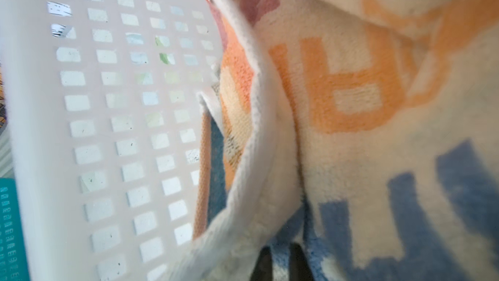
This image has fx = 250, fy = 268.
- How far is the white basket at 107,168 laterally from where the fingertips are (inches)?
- 2.7 inches to the left to line up with the white basket at 107,168.
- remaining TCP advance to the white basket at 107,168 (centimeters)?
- It's 2.1 centimeters.
